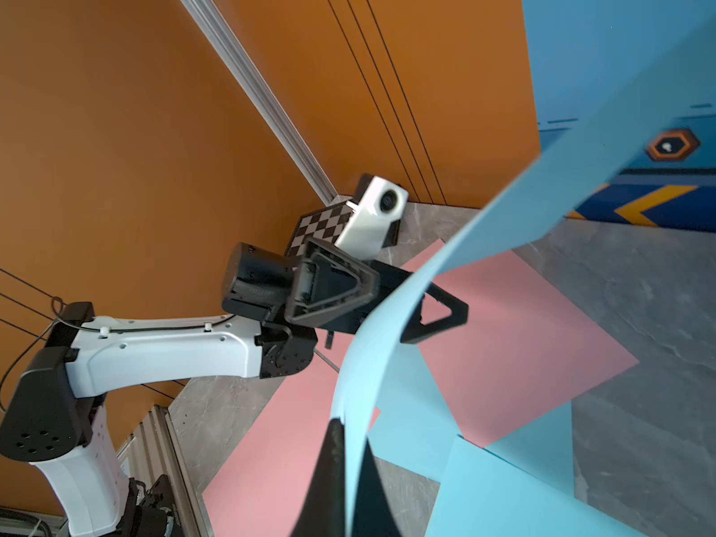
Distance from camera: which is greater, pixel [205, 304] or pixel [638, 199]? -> Pixel [205, 304].
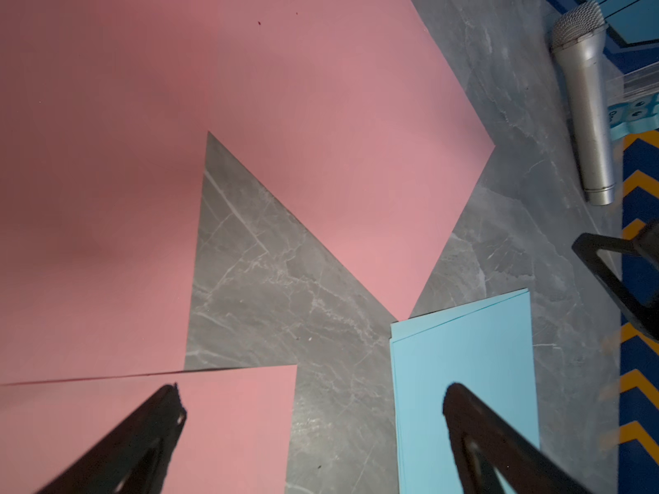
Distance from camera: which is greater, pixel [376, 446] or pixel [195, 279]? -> Pixel [376, 446].
